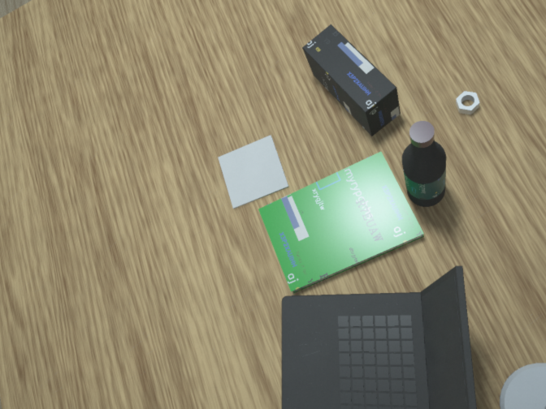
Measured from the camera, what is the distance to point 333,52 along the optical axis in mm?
936

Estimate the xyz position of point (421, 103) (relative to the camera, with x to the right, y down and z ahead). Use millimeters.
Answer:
(254, -173, 971)

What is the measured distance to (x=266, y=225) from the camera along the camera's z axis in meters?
0.962

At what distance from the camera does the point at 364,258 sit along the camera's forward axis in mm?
899

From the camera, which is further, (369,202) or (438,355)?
(369,202)

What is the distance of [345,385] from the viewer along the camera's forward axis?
856 mm

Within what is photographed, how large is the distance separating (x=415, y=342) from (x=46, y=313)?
2.228 feet

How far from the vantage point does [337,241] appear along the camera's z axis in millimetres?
919

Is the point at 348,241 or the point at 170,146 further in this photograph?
the point at 170,146

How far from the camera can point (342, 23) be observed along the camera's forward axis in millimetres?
1060

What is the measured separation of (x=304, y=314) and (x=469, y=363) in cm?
31.5

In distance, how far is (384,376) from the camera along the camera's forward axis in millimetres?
845

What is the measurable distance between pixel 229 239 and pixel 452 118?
432 mm

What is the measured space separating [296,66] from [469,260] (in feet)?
1.549

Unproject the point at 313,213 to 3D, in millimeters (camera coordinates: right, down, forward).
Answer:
(68, 16, 945)

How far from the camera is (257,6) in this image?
44.34 inches

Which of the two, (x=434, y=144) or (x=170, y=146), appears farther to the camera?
(x=170, y=146)
